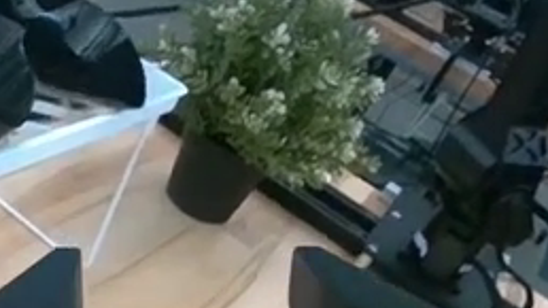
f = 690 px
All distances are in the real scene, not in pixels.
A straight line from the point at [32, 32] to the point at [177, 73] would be 20 centimeters long.
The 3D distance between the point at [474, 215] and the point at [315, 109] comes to 21 centimeters.
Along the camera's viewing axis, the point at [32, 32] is 34 centimeters out.
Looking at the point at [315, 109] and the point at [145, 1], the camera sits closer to the point at [315, 109].
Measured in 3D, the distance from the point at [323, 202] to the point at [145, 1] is 346 centimeters.
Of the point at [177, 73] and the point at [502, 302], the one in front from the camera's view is the point at [177, 73].
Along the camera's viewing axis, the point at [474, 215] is 65 centimeters out.
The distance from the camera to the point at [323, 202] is 73 centimeters.
